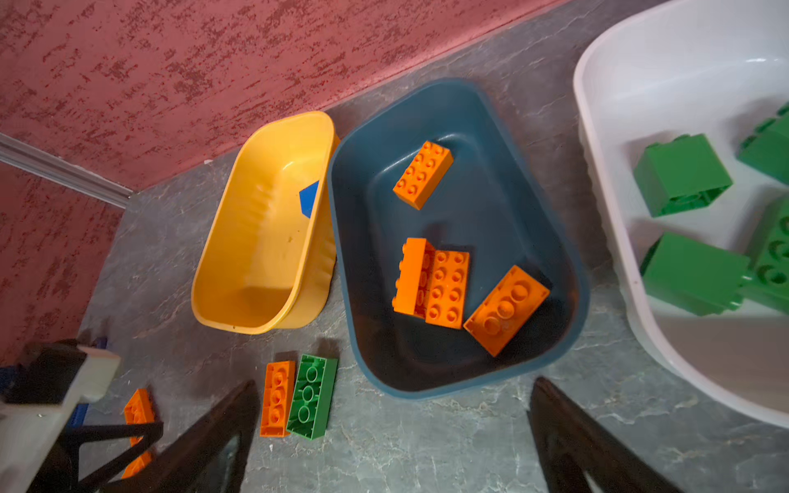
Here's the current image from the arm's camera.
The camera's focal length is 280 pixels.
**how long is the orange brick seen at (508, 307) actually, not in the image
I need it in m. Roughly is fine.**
0.06 m

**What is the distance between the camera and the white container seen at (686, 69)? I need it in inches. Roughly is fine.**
9 in

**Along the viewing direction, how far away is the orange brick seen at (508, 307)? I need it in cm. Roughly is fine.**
22 cm

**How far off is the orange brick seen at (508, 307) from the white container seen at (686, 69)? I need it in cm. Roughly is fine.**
23 cm

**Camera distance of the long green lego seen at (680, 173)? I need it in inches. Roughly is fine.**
7 in

